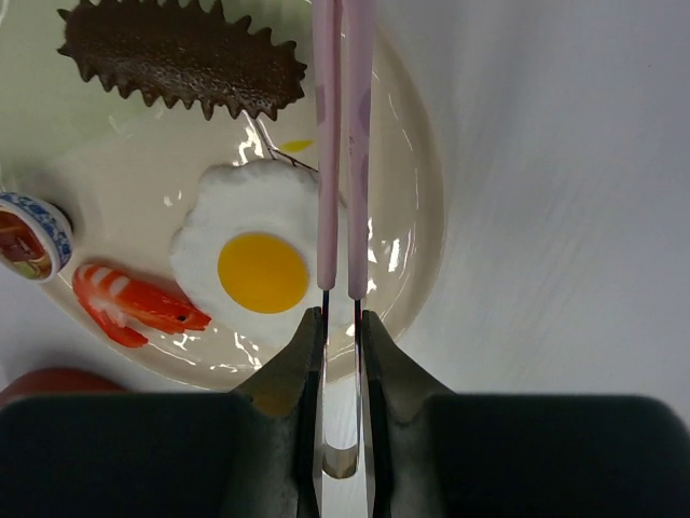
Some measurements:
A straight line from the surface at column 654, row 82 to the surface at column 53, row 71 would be 21 cm long.
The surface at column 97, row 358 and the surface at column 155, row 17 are 21 cm apart.
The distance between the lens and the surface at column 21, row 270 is 19 cm.
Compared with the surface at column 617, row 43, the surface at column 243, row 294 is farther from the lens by 6 cm.
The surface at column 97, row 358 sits 26 cm from the camera.
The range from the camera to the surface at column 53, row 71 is 16 cm.
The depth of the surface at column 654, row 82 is 13 cm.
